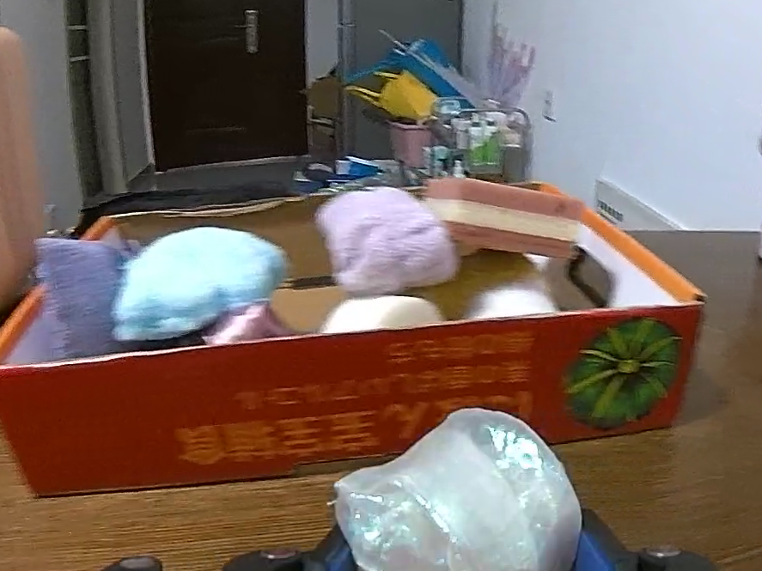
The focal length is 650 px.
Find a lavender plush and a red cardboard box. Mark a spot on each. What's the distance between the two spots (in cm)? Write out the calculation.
Lavender plush: pixel (383, 237), depth: about 28.0 cm
Red cardboard box: pixel (269, 408), depth: about 25.0 cm
Difference in the image plane: about 8.5 cm
Depth difference = 28.0 - 25.0 = 3.0 cm
Straight-line distance = sqrt(difference in the image plane^2 + depth difference^2) = sqrt(8.5^2 + 3.0^2) = 9.0 cm
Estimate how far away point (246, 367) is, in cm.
23.7
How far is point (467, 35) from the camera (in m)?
2.546
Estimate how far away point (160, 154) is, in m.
4.110
